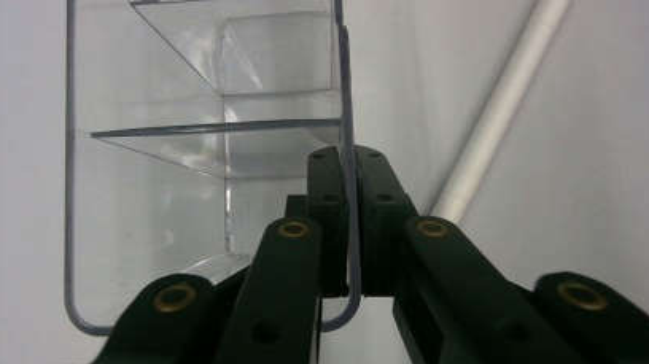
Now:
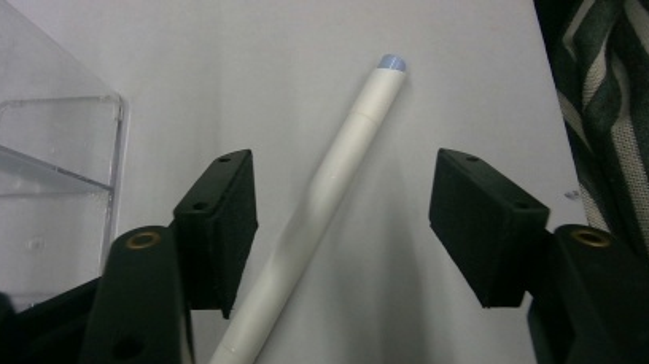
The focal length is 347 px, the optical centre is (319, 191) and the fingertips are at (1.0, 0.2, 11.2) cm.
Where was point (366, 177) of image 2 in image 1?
[539, 75]
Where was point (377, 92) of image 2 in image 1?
[557, 1]
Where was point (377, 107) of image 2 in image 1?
[557, 14]
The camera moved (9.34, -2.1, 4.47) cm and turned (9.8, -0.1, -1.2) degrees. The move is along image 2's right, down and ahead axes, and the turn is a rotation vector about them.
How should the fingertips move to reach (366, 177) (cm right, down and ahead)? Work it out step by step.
Match in image 1: (539, 75)
Lens distortion: small
With the camera's turn undone = (539, 75) rotated by (-9.8, 0.1, 1.2) degrees = (533, 142)
Parallax in x = 533 - 366 = 167 px
Pixels from centre = 533 - 319 = 214 px
Depth = (focal length * move right - pixels from centre * move ahead) / parallax = (347 * 9.34 - 214 * 4.47) / 167 = (3240.98 - 956.58) / 167 = 2284.4 / 167 = 13.7 cm
Right of the camera = (x - centre x) * depth / focal length = (366 - 319) * 13.7 / 347 = 1.9 cm
Down from the camera = (y - centre y) * depth / focal length = (177 - 191) * 13.7 / 347 = -0.6 cm
From the fingertips = (right, down, depth) - fingertips = (1.9, -0.6, 13.7) - (1.0, 0.2, 11.2) = (0.9, -0.8, 2.5) cm
Is that point where the fingertips would close? no
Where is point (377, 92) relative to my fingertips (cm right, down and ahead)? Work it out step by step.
Match in image 1: (557, 1)
Lens distortion: small
With the camera's turn undone = (557, 1) rotated by (-9.8, 0.1, 1.2) degrees = (544, 77)
Parallax in x = 544 - 377 = 167 px
Pixels from centre = 544 - 319 = 225 px
Depth = (focal length * move right - pixels from centre * move ahead) / parallax = (347 * 9.34 - 225 * 4.47) / 167 = (3240.98 - 1005.75) / 167 = 2235.23 / 167 = 13.4 cm
Right of the camera = (x - centre x) * depth / focal length = (377 - 319) * 13.4 / 347 = 2.2 cm
Down from the camera = (y - centre y) * depth / focal length = (92 - 191) * 13.4 / 347 = -3.8 cm
From the fingertips = (right, down, depth) - fingertips = (2.2, -3.8, 13.4) - (1.0, 0.2, 11.2) = (1.2, -4.0, 2.2) cm
Is that point where the fingertips would close? no
